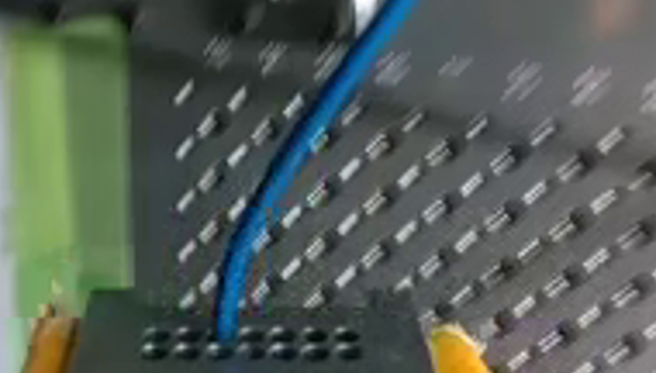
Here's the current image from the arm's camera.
* **the surface at [74, 25] z distance from camera:** 35.9 cm
* **lens-to-surface at [153, 271] distance:** 38.2 cm
* **the surface at [402, 70] distance to camera:** 33.4 cm
* **the surface at [619, 160] z distance from camera:** 32.5 cm
* **real distance the surface at [633, 271] to the surface at [153, 271]:** 16.6 cm
* **the surface at [474, 246] depth (from camera):** 34.5 cm
* **the surface at [516, 309] z-depth:** 35.0 cm
